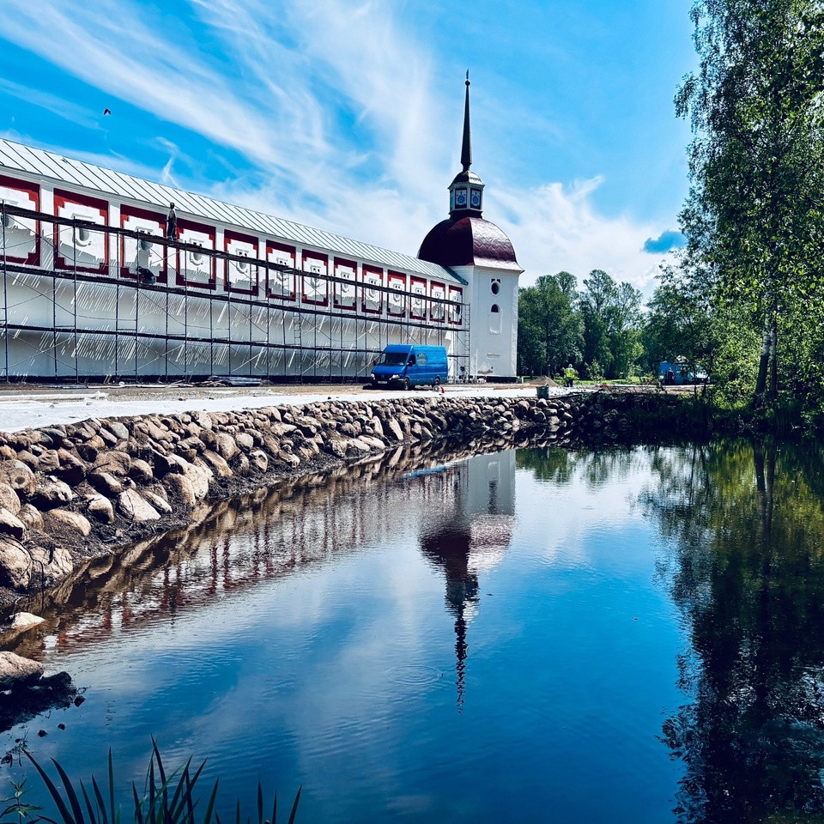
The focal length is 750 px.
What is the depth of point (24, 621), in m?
6.598
